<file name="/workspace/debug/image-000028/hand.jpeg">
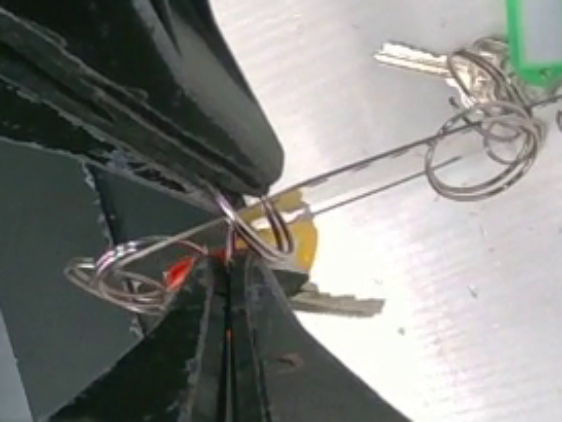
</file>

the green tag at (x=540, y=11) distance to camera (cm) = 30
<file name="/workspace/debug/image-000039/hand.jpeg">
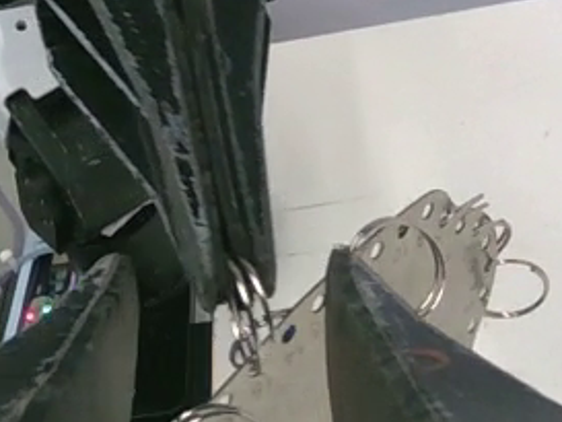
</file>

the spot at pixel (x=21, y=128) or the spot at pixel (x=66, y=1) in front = spot at pixel (x=66, y=1)
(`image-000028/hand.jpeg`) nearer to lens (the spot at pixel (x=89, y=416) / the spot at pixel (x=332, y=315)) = spot at pixel (x=89, y=416)
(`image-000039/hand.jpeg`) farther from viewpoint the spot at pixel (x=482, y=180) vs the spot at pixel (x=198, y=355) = spot at pixel (x=482, y=180)
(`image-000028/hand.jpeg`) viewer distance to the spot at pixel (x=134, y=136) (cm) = 13
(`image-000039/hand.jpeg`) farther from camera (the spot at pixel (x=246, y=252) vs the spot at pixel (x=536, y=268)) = spot at pixel (x=536, y=268)
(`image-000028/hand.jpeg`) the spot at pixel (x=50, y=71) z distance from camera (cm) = 11
